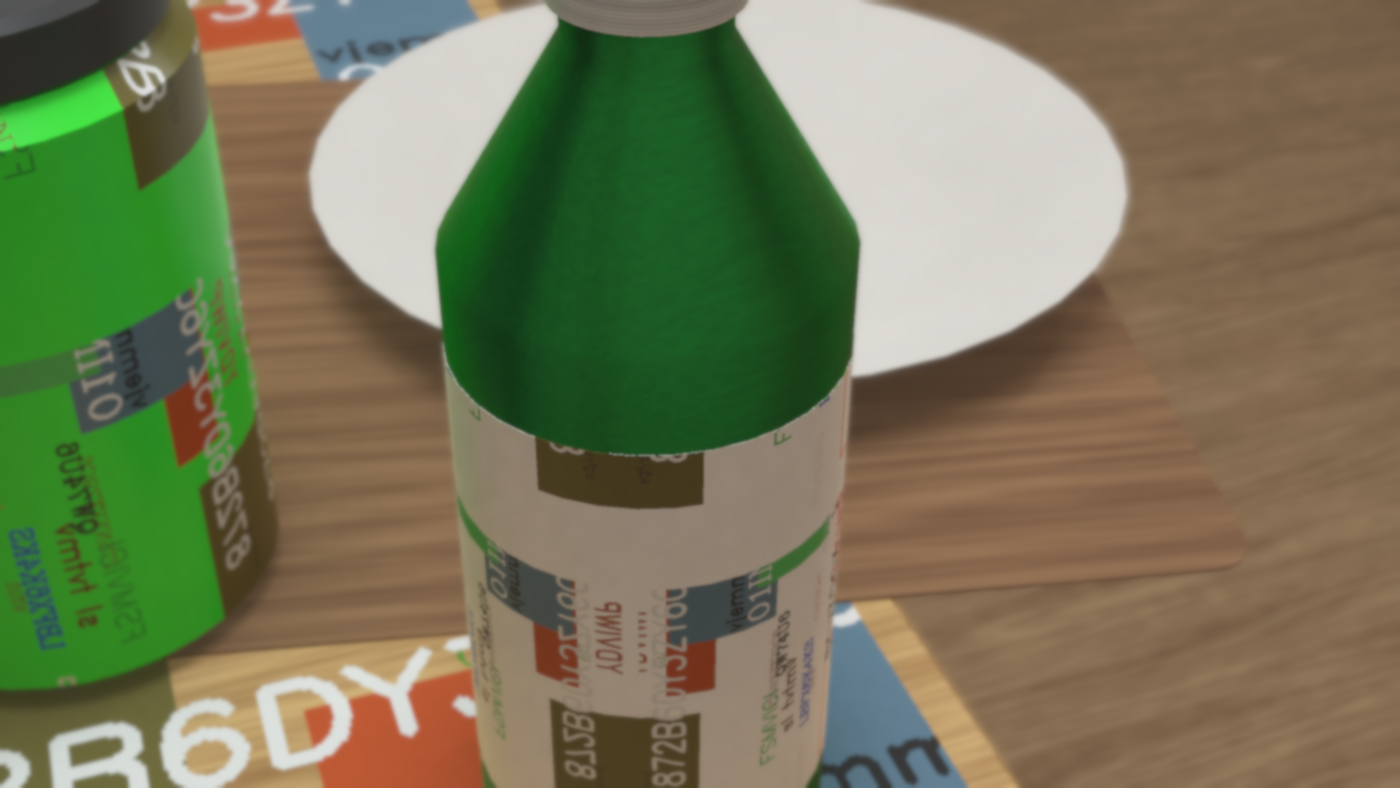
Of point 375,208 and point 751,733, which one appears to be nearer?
point 751,733

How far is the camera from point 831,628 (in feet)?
1.05

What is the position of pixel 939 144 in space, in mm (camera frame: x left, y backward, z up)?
(-74, -548, 77)

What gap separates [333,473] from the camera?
0.43 m

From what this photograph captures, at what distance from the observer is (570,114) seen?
253 millimetres

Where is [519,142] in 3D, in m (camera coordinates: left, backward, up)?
(0.026, -0.260, 0.037)

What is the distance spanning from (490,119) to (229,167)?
0.266ft

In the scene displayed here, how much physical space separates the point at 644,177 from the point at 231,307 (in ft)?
0.45

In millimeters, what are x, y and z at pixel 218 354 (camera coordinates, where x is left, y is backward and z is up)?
(95, -353, 8)

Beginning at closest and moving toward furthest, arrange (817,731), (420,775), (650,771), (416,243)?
(650,771), (817,731), (420,775), (416,243)

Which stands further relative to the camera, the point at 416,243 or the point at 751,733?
the point at 416,243

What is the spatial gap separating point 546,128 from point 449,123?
0.30 m

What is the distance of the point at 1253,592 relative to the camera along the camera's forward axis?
1.39 metres

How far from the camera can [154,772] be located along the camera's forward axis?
35.2 cm

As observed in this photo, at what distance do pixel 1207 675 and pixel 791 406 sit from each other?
112.3 cm

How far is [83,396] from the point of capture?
327mm

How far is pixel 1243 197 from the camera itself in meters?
1.88

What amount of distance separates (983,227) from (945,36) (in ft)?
0.32

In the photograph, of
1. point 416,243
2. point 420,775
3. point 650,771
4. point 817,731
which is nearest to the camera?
point 650,771

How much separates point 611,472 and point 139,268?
0.363ft

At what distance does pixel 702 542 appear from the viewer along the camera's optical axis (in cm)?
27.6

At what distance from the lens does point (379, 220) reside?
490 mm
